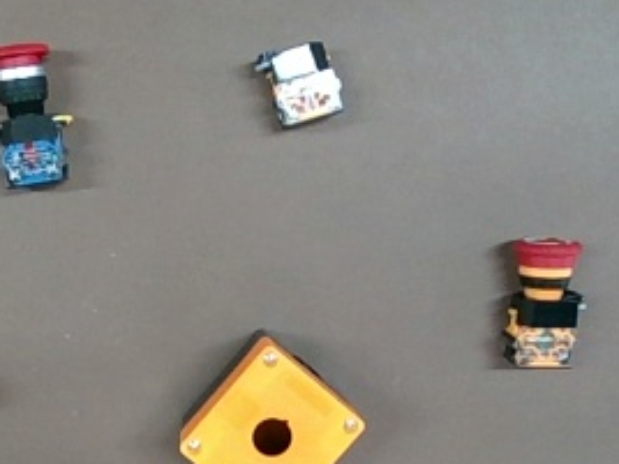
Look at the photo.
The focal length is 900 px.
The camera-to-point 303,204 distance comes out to 54.1 centimeters.
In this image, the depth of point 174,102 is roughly 52.8 centimeters.
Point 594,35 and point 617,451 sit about 25.2 centimeters from each other.
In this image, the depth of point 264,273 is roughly 54.0 centimeters.
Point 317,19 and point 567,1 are 14.4 centimeters apart.
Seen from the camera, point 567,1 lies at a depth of 55.5 centimeters.
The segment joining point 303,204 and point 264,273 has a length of 4.7 centimeters.
